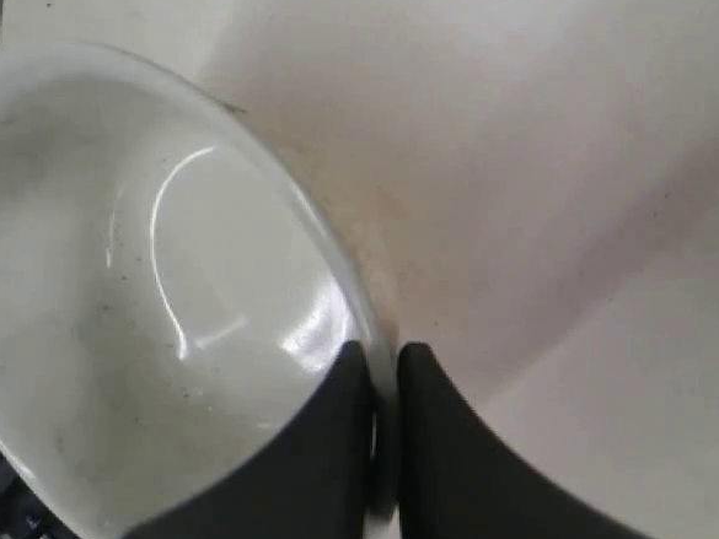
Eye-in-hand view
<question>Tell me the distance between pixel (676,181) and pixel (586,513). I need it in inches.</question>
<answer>Approx. 4.2 in.</answer>
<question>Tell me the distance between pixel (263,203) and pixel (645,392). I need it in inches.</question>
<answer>Approx. 4.6 in.</answer>
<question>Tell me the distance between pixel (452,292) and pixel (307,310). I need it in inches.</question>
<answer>Approx. 1.7 in.</answer>
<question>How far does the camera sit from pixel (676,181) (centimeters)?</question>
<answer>Approx. 14.5 cm.</answer>
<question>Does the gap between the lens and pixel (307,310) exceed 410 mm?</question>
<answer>No.</answer>
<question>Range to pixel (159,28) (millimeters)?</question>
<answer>Approx. 184 mm.</answer>
